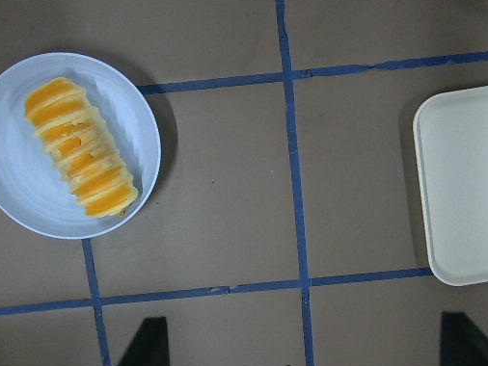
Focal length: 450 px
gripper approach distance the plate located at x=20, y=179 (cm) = 34.3
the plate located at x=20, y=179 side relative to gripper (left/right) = left
